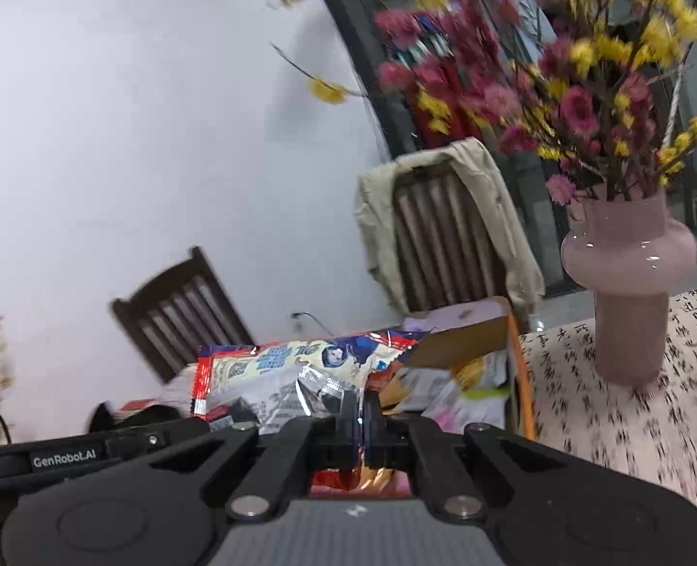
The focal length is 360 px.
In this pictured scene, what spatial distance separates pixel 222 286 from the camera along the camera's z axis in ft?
3.92

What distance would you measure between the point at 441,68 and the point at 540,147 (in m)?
0.10

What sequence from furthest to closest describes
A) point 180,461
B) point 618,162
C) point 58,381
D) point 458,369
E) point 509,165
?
point 509,165 > point 58,381 > point 458,369 > point 618,162 > point 180,461

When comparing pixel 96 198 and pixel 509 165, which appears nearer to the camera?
pixel 96 198

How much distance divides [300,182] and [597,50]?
1.57 metres

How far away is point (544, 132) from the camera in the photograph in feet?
0.79

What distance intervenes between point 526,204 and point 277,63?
1437mm

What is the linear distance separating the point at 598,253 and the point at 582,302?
165.3 centimetres

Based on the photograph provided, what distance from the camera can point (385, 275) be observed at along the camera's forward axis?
1.20 meters

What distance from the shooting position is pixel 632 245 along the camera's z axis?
23.6 cm

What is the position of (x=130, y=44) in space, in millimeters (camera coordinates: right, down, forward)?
(-816, -918, 948)

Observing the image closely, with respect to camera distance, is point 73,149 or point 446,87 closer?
point 446,87

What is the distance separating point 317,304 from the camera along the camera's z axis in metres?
1.79

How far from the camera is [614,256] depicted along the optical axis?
247 mm

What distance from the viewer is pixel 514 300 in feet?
3.57

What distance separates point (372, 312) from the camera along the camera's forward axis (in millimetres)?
1864

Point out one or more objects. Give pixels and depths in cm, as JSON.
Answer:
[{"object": "calligraphy-print cloth", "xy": [649, 426], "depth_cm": 22.8}, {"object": "pink vase", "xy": [630, 284], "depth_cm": 23.6}, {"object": "box", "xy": [520, 376], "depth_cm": 29.5}]

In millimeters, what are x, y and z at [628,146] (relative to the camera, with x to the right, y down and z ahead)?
(223, -117, 213)
